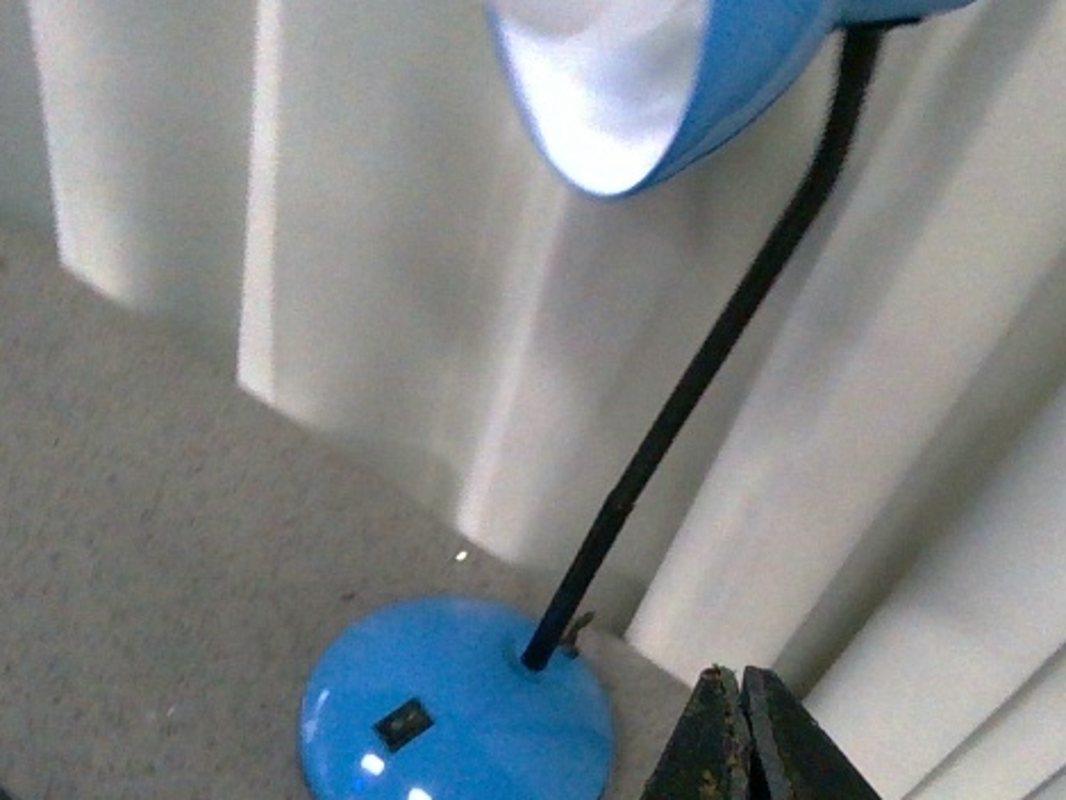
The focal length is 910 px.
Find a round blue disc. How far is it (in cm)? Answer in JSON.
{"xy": [398, 744], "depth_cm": 36.8}
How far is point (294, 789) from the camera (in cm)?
37.2
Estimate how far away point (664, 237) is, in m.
0.38
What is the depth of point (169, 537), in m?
0.45
